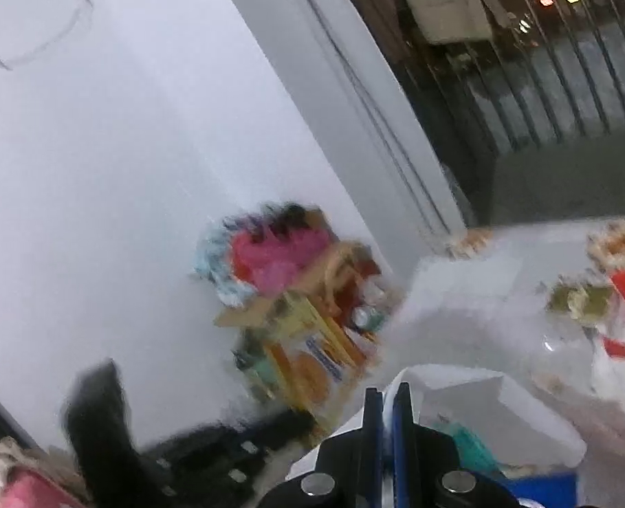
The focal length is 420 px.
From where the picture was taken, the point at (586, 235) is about 0.50 metres away.
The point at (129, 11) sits 1.43 metres from the camera.
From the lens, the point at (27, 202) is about 1.34 metres away.
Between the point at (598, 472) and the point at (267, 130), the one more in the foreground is the point at (598, 472).
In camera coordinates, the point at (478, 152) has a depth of 2.56 metres.
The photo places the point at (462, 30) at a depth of 1.60 metres.
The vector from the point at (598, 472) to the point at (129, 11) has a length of 1.95 metres.
